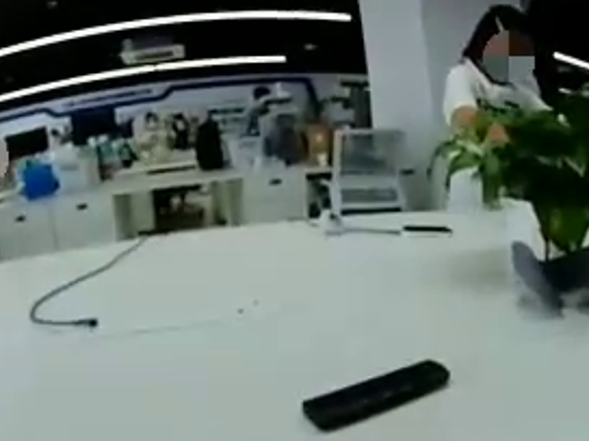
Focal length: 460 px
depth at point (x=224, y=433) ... 34.3 cm
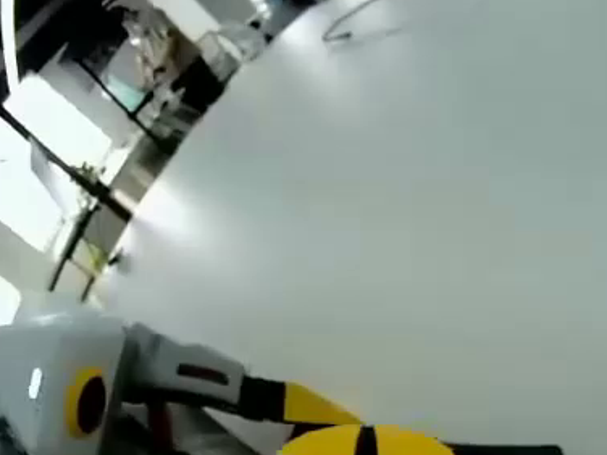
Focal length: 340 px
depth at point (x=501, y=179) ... 20.2 cm
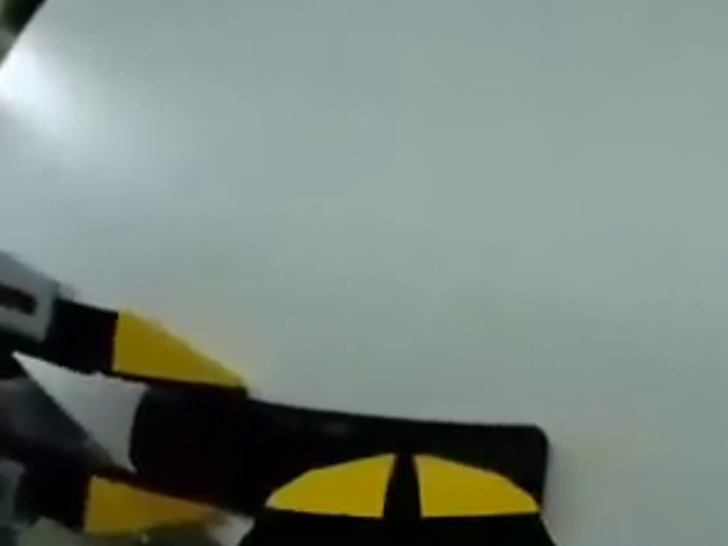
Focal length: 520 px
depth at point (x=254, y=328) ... 19.2 cm
